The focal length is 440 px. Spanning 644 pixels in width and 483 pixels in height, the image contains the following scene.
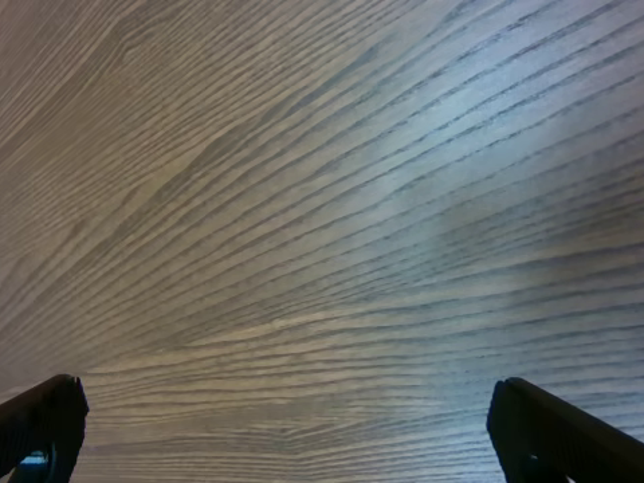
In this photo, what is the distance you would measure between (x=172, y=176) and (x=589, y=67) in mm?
235

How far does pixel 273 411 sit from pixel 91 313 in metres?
0.18

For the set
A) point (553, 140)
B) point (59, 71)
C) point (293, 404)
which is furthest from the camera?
point (59, 71)

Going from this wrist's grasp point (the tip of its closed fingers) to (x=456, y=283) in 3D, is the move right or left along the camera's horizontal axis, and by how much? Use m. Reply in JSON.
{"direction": "right", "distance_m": 0.075}

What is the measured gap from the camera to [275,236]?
0.866 feet

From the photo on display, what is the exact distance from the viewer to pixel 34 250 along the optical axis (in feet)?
1.22

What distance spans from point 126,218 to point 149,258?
3.5cm

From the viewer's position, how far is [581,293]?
20.4 cm

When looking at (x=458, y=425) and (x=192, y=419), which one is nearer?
(x=458, y=425)

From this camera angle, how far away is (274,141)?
9.87 inches

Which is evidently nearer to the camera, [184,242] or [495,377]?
[495,377]

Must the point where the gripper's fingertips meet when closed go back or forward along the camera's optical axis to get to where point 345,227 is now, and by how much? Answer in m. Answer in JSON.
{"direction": "forward", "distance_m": 0.149}

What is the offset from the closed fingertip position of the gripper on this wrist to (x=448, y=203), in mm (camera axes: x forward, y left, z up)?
(124, -70, 53)

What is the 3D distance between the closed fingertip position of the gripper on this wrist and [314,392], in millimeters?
192

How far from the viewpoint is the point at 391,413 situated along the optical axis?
25.7 centimetres

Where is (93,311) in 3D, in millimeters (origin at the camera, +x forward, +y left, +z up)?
(354, 194, -60)

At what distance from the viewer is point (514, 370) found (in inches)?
8.79

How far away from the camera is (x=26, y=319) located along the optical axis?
40.1 cm

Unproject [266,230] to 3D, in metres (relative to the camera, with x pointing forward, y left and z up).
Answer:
(0.265, 0.035, 0.007)

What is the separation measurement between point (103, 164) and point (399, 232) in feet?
0.74

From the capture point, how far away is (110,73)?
0.29 meters

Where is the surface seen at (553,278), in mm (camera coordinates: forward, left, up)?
(208, -105, -17)

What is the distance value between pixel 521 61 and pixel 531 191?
0.06 metres

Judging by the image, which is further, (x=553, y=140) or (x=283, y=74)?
(x=283, y=74)

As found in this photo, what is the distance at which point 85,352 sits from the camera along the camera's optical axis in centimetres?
37.1

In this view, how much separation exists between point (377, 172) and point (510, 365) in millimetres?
117

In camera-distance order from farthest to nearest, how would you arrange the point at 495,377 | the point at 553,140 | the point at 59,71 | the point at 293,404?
the point at 59,71 → the point at 293,404 → the point at 495,377 → the point at 553,140
